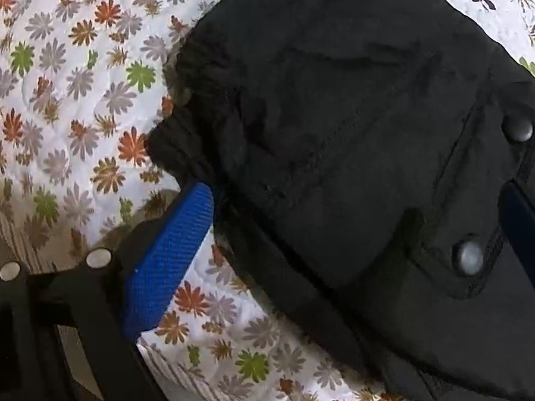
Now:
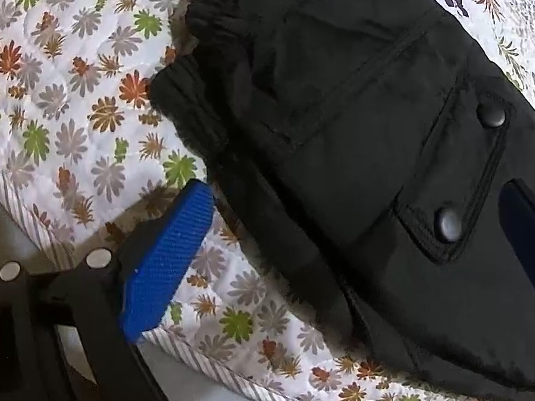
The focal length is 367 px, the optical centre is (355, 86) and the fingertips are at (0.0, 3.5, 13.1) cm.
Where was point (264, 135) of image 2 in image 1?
[260, 193]
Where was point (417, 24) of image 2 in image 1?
[430, 41]
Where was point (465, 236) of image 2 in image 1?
[488, 266]
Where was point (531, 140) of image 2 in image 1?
out of view
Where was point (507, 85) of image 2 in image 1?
out of view
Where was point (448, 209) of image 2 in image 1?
[469, 242]
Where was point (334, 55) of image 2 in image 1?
[335, 91]
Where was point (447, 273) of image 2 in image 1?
[467, 307]
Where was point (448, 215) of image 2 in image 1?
[469, 247]
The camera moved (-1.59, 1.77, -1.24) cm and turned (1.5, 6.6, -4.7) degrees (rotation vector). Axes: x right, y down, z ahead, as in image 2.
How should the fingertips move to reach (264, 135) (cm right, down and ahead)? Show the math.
In image 1: (260, 193)
Lens distortion: small
Corrected for the turn = (260, 193) rotated by (-1.5, -6.6, 4.7) degrees = (203, 198)
Parallax in y = 198 - 135 = 63 px
Pixels from centre = 198 - 86 = 112 px
Depth = (focal length · move down - pixels from centre · move ahead) / parallax = (367 · 1.77 - 112 · (-1.24)) / 63 = (649.59 - (-138.88)) / 63 = 788.47 / 63 = 12.5 cm
Right of the camera = (x - centre x) · depth / focal length = (264 - 355) · 12.5 / 367 = -3.1 cm
Down from the camera = (y - centre y) · depth / focal length = (135 - 86) · 12.5 / 367 = 1.7 cm
Offset = (right, down, depth) - fingertips = (-3.1, 1.7, 12.5) - (0.0, 3.5, 13.1) = (-3.1, -1.8, -0.6) cm
Is that point where the fingertips would close? maybe
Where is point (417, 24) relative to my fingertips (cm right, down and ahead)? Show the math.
In image 1: (430, 41)
Lens distortion: small
Corrected for the turn = (430, 41) rotated by (-1.5, -6.6, 4.7) degrees = (390, 56)
Parallax in y = 56 - 24 = 32 px
Pixels from centre = 56 - 86 = -30 px
Depth = (focal length · move down - pixels from centre · move ahead) / parallax = (367 · 1.77 - (-30) · (-1.24)) / 32 = (649.59 - 37.2) / 32 = 612.39 / 32 = 19.1 cm
Right of the camera = (x - centre x) · depth / focal length = (417 - 355) · 19.1 / 367 = 3.2 cm
Down from the camera = (y - centre y) · depth / focal length = (24 - 86) · 19.1 / 367 = -3.2 cm
Offset = (right, down, depth) - fingertips = (3.2, -3.2, 19.1) - (0.0, 3.5, 13.1) = (3.2, -6.7, 6.0) cm
Is that point where the fingertips would close? no
